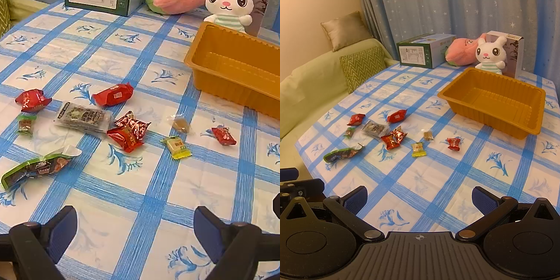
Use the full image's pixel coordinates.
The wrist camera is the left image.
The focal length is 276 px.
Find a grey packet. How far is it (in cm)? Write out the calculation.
Pixel: (82, 116)
Edge pixels: (58, 112), (110, 125)
Apparent size = √((110 − 58)² + (125 − 112)²) = 54 px
Physical size ≈ 8.2 cm
Distance = focal length × physical size ÷ apparent size = 276 × 8.2 ÷ 54 = 41.9 cm
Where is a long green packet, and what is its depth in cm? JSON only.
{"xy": [36, 167], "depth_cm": 33.2}
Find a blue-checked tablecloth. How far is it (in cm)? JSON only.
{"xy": [143, 199], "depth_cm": 34.6}
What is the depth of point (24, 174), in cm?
32.4
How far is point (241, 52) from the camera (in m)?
0.579
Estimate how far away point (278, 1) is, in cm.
74.5
